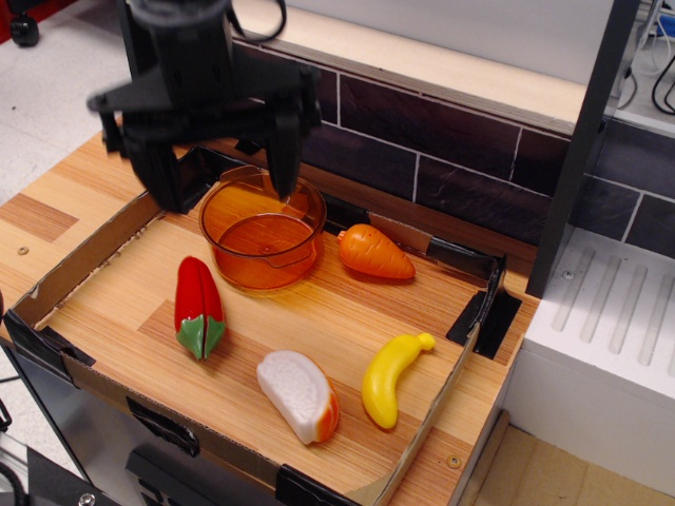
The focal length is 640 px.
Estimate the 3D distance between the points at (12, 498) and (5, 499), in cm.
0.2
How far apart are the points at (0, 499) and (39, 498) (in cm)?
1.6
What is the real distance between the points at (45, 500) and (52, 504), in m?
0.004
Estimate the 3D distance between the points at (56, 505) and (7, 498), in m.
0.021
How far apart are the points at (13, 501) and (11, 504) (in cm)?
0.1
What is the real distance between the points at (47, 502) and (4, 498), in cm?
1.8
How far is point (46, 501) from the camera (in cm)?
25.7
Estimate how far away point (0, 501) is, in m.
0.258
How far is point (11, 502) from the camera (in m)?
0.258
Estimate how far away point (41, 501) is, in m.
0.258
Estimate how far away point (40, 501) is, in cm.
25.8
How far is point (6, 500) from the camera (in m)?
0.258
